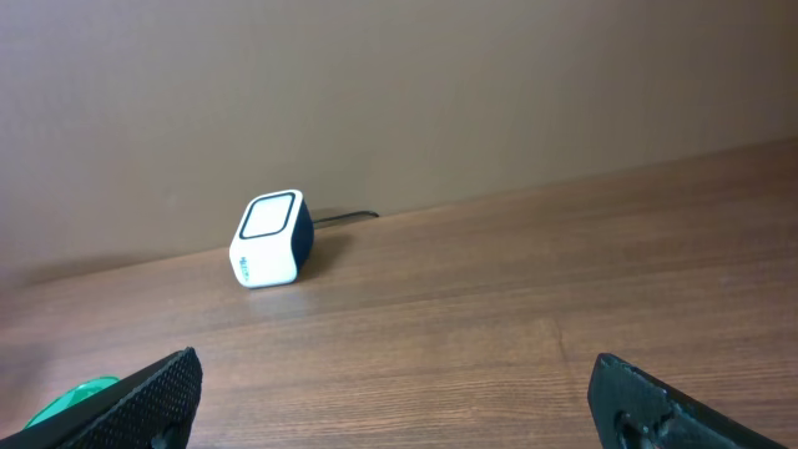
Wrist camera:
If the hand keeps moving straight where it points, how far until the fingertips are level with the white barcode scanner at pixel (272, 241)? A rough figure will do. 0.38 meters
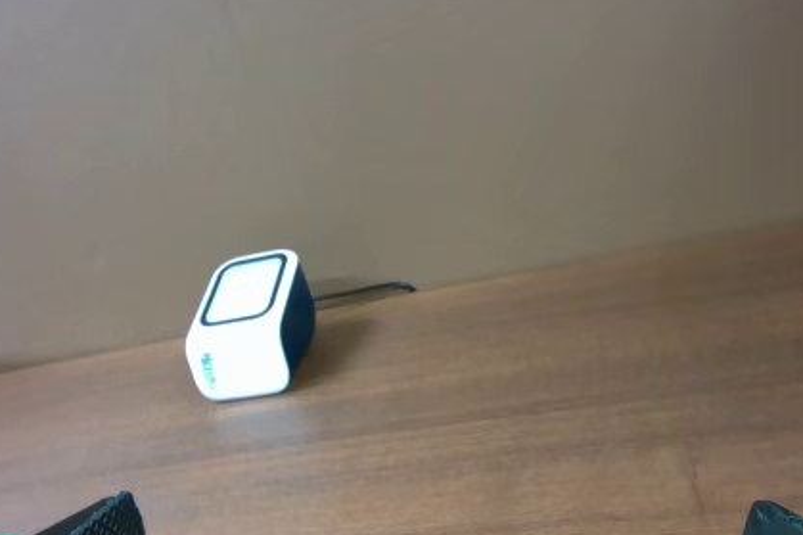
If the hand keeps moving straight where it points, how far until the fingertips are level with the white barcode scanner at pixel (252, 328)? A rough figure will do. 0.38 meters
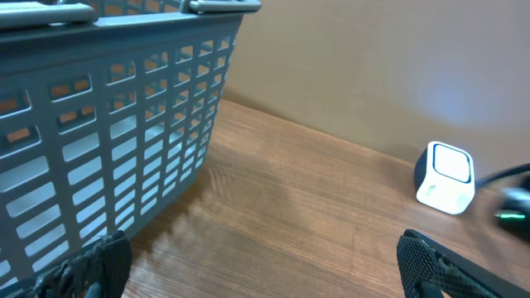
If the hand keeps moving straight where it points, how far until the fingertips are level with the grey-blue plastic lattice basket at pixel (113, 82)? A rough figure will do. 0.13 meters
